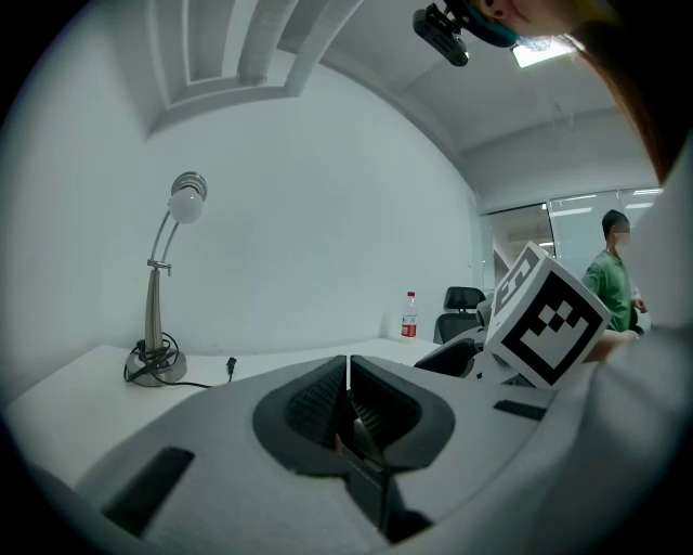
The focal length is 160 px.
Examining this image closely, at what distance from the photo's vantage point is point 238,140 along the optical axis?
1.403ft

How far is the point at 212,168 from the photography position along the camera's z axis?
15.44 inches

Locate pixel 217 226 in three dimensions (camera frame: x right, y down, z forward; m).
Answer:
(-0.399, -0.155, 0.412)

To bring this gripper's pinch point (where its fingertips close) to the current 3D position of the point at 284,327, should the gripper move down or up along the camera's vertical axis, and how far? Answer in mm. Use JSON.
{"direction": "down", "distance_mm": 119}

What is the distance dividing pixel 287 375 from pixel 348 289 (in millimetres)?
578

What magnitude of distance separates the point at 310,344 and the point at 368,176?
80.0 centimetres

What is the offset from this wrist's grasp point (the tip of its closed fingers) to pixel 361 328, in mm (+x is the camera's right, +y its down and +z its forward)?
(53, 172, 569)

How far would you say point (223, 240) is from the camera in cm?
42.4

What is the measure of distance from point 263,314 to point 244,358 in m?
0.146

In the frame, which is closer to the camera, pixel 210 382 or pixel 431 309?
pixel 210 382

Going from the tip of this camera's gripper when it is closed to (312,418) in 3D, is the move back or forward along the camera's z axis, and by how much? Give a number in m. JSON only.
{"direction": "back", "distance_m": 0.046}

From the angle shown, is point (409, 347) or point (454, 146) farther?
point (454, 146)

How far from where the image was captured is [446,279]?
3.653ft

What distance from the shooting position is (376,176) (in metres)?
0.758

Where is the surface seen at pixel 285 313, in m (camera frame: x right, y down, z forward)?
(-0.206, 0.125, 0.519)

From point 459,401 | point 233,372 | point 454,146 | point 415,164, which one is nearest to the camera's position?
point 459,401

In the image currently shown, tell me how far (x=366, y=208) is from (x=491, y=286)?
7.001 feet

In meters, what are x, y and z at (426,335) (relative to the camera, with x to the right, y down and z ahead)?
(0.506, 0.378, 0.952)

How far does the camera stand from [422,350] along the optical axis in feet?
1.924

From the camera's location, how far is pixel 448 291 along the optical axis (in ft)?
3.640

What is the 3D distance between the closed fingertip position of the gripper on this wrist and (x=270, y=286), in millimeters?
464

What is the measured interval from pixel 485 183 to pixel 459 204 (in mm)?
1409

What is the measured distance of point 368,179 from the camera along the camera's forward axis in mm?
730

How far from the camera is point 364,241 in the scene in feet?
2.295

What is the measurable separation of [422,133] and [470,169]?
1.757m

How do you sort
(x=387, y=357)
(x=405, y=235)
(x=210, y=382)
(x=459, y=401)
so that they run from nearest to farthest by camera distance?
(x=459, y=401) → (x=210, y=382) → (x=387, y=357) → (x=405, y=235)

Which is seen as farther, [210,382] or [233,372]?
[233,372]
